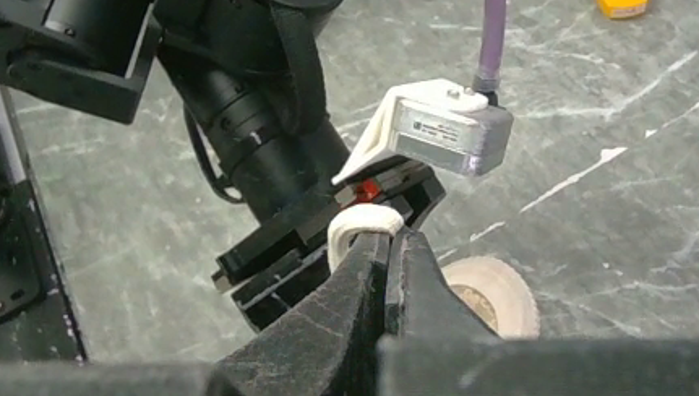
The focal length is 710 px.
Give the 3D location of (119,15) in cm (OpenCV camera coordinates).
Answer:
(-9.5, -7.6, 29.9)

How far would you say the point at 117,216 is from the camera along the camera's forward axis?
604 mm

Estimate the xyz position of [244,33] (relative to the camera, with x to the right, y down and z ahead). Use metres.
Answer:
(-0.043, -0.068, 0.294)

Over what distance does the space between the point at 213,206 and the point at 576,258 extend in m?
0.29

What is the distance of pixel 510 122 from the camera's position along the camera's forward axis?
295 mm

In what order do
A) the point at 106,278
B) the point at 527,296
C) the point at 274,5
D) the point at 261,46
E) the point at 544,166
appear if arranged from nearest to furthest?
the point at 274,5 → the point at 261,46 → the point at 527,296 → the point at 544,166 → the point at 106,278

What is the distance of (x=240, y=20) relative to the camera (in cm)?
28.8

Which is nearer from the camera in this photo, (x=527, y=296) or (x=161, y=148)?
(x=527, y=296)

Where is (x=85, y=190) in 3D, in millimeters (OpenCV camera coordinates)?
(-222, -7, 623)

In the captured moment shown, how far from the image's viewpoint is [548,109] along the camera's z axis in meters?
0.56

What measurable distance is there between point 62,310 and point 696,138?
511mm

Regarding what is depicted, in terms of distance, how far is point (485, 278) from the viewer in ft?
1.51

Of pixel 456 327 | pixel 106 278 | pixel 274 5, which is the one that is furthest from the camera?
pixel 106 278

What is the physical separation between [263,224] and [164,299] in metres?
0.26

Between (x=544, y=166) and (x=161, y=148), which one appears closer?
(x=544, y=166)

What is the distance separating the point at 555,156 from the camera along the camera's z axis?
0.54 m

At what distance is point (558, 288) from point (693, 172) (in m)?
0.14

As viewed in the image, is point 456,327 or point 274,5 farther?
point 274,5

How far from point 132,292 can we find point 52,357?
2.83 inches

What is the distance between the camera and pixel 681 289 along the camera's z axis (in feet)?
1.57

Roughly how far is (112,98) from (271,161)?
0.07 m

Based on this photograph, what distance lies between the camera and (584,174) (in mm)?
531

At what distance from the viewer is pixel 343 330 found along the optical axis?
9.1 cm
